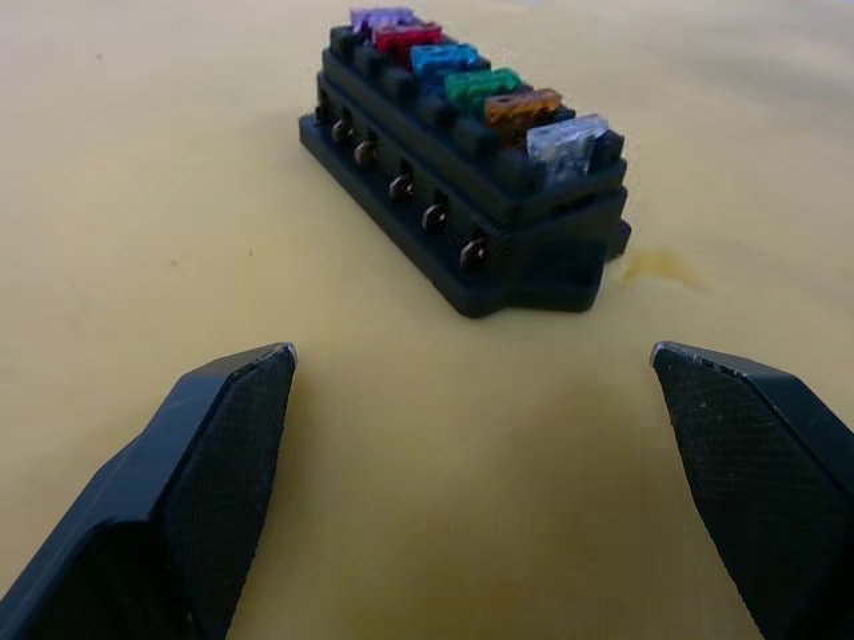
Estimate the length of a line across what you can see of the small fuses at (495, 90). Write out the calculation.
Physical size ≈ 1.9 cm
Edge pixels: (447, 96), (522, 88)
Size in the image = sqrt((522 - 447)^2 + (96 - 88)^2) = 75 px
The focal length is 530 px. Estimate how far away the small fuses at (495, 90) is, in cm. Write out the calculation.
Distance from the camera = focal length * physical size / size in the image = 530 * 1.9 / 75 = 13.4 cm
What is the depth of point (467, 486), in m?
0.09
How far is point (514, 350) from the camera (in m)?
0.12
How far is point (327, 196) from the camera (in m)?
0.15
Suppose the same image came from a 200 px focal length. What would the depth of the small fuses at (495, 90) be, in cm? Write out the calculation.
Distance from the camera = focal length * physical size / size in the image = 200 * 1.9 / 75 = 5.1 cm
